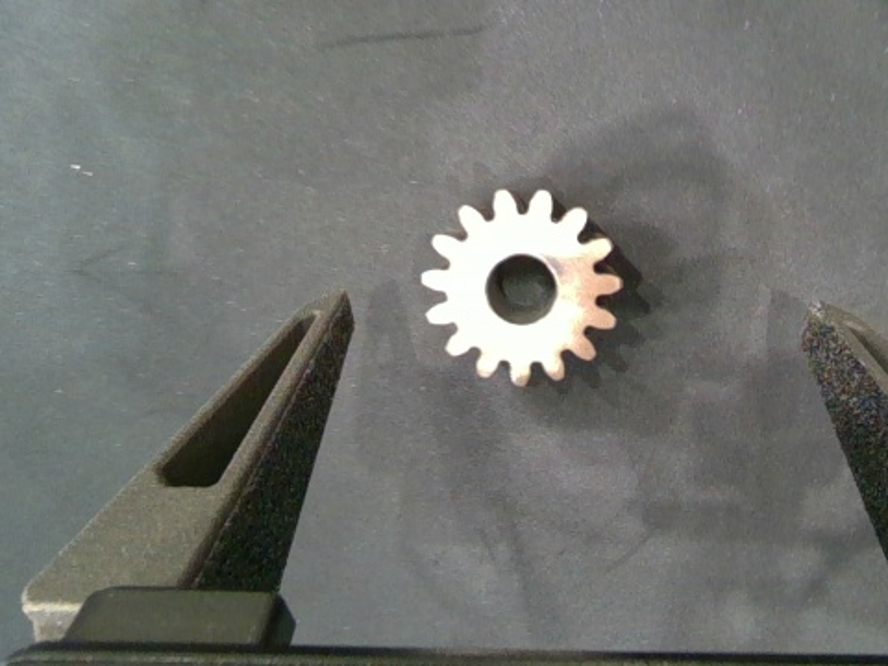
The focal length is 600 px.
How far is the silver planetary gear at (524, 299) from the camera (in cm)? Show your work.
Real span ≈ 3.6 cm
Edges: (508, 193), (534, 363)
Span in pixels = √((534 - 508)² + (363 - 193)²) = 172 px
Depth = focal length · real span / span in pixels = 600 · 3.6 / 172 = 12.6 cm
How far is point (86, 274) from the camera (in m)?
0.15
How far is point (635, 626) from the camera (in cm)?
17.3
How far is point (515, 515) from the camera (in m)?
0.17
